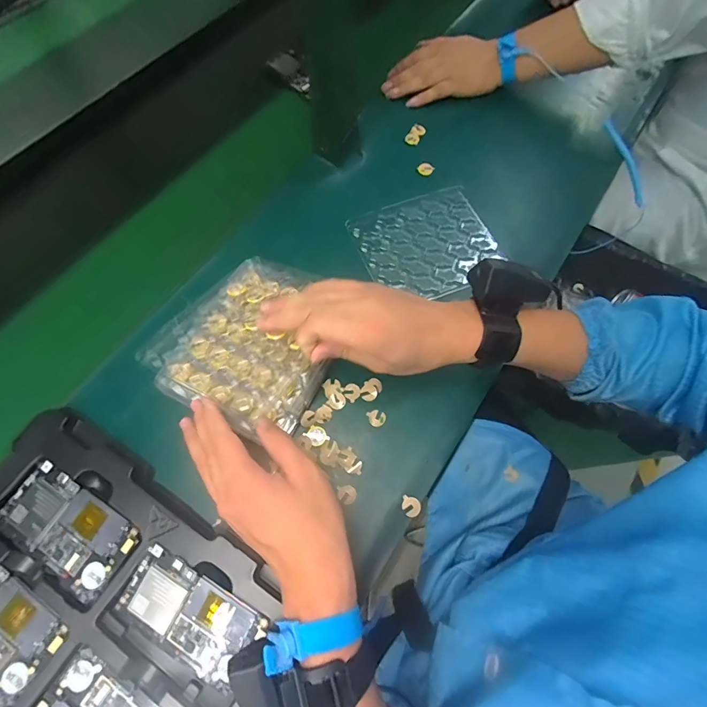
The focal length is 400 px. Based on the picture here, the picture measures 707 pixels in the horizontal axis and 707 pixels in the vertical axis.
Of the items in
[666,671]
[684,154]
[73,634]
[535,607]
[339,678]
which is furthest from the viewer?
[684,154]

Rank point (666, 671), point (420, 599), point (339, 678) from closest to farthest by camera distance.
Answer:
point (666, 671) → point (339, 678) → point (420, 599)

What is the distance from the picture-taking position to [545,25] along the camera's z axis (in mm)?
559

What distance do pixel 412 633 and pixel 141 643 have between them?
27.1cm

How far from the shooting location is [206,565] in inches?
13.58

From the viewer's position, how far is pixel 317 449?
1.323 ft

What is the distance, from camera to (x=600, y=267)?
2.314 ft

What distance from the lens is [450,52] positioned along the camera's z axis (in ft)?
1.904

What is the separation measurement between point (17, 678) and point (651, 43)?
0.954 m

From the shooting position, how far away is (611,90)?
24.92 inches

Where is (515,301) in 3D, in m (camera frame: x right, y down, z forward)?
(0.142, -0.045, 0.352)

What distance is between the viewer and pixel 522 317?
371 millimetres

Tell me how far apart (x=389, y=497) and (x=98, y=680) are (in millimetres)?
278

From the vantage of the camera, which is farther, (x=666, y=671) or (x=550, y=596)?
(x=550, y=596)

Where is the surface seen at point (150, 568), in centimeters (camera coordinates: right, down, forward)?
(-17.6, 18.6, 34.6)

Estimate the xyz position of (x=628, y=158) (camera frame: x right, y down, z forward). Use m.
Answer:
(0.403, -0.287, 0.587)

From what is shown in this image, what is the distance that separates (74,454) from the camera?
380 millimetres

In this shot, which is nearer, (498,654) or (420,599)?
(498,654)

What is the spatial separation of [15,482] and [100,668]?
179 millimetres

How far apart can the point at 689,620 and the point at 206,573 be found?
32.8 centimetres

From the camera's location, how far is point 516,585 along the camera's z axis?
32.9 cm

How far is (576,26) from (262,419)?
2.137ft
